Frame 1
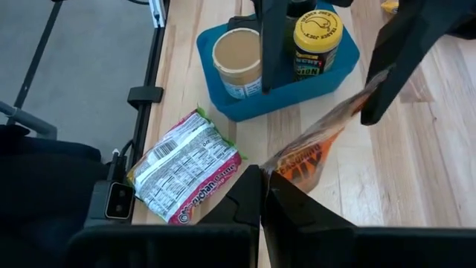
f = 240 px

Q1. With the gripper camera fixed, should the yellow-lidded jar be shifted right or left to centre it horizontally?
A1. left

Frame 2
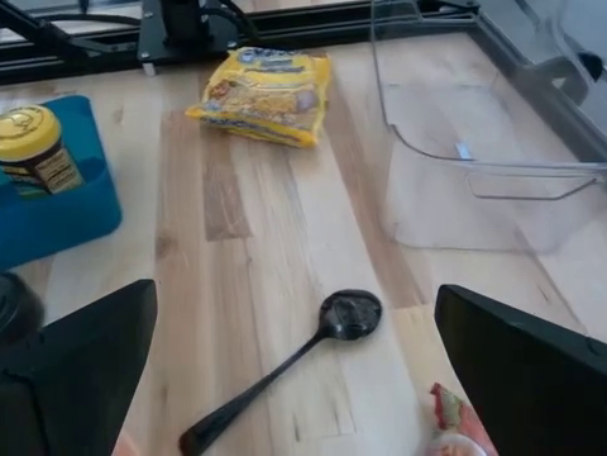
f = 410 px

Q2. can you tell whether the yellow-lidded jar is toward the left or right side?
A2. left

